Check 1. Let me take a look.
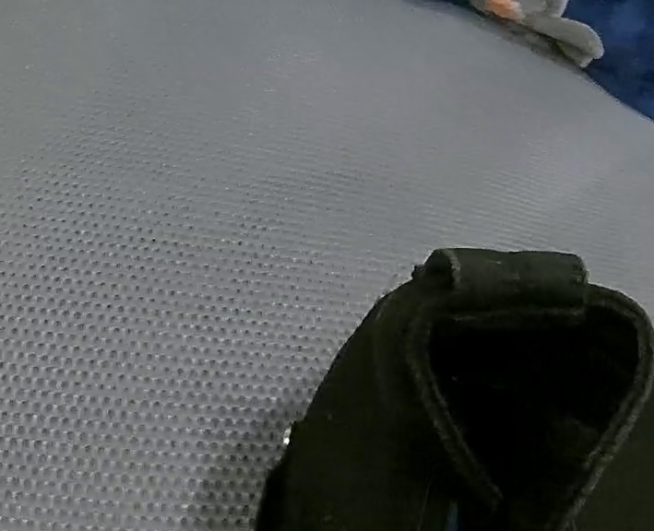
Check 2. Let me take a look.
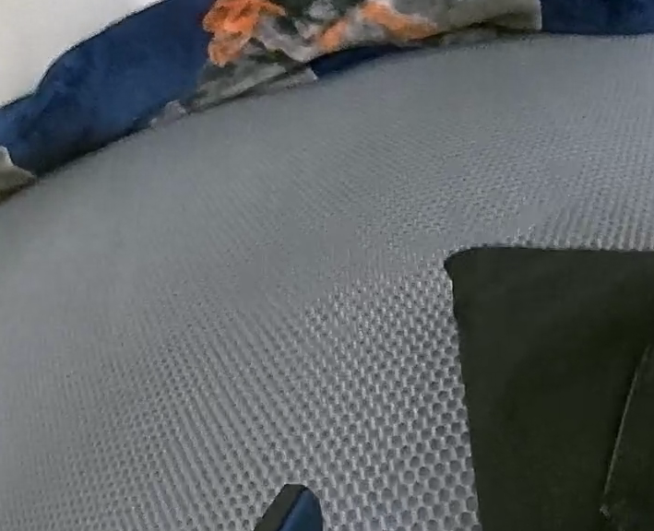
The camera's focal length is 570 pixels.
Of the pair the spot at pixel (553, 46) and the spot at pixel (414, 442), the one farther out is the spot at pixel (553, 46).
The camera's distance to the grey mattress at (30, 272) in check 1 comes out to 24.2 cm.
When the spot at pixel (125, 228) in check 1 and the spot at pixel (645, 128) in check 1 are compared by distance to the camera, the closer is the spot at pixel (125, 228) in check 1.
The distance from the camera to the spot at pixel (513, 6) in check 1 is 45.2 cm.
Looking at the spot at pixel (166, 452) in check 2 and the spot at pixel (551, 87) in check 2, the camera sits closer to the spot at pixel (166, 452) in check 2.
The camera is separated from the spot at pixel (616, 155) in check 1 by 44.6 cm.
